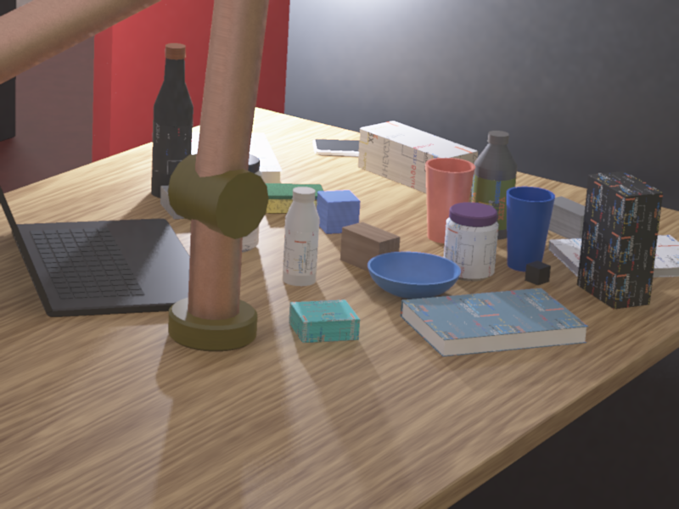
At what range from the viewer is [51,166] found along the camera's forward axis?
5545 mm

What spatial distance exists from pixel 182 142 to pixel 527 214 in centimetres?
55.4

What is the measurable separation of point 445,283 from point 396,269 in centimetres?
11.2

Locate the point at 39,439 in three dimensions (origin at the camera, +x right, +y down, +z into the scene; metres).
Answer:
(-0.337, 0.208, 2.372)

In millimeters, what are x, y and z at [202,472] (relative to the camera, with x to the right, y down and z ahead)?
(-151, 240, 2318)

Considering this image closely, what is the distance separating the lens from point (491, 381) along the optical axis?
8.544ft

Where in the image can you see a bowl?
(413, 274)

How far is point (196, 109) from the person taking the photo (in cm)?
435.3

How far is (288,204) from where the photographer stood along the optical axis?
3146 mm

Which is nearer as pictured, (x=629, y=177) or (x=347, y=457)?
(x=347, y=457)

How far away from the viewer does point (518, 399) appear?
100.70 inches

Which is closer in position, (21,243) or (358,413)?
(358,413)

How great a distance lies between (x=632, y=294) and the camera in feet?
9.40

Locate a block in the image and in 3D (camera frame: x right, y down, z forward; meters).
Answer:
(537,272), at (0.275, 0.025, 2.925)

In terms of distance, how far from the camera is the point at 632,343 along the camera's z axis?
2747 millimetres

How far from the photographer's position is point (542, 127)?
3502 millimetres

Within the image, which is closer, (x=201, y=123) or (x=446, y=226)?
(x=201, y=123)

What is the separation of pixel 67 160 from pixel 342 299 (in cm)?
295.5

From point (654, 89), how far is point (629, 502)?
2.375ft
